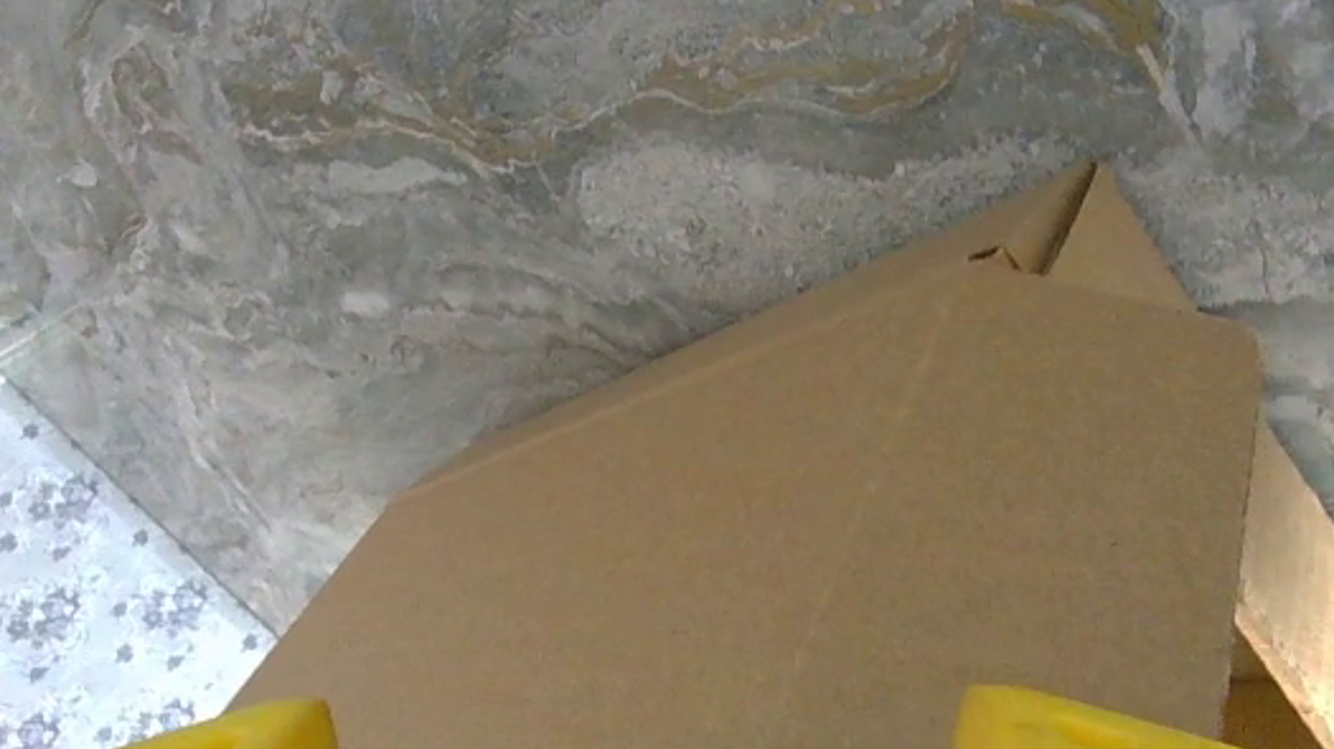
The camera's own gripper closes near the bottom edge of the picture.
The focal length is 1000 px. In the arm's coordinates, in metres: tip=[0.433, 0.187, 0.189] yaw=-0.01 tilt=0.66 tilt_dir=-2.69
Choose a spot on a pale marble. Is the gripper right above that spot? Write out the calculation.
Pale marble: pixel (382, 100)
Going straight down, the gripper lands at: (1118, 78)
Offset right in the image ≈ -0.213 m
Offset up in the image ≈ -0.058 m
Image right, in the arm's axes = (cos(yaw), sin(yaw)) = (cos(-0.01), sin(-0.01)) = (1.000, -0.010)
Image up, in the arm's axes = (-sin(yaw), cos(yaw)) = (0.010, 1.000)
Move = offset right × image right + offset up × image up = -0.213 × (1.000, -0.010) + (-0.058) × (0.010, 1.000) = (-0.214, -0.056) m
New position = tip + move = (0.433, 0.187) + (-0.214, -0.056) = (0.219, 0.131) m
Distance to move = √((-0.214)² + (-0.056)²) = 0.221 m
Lined up (within 0.02 m)? 0.221 ≥ 0.02, so no
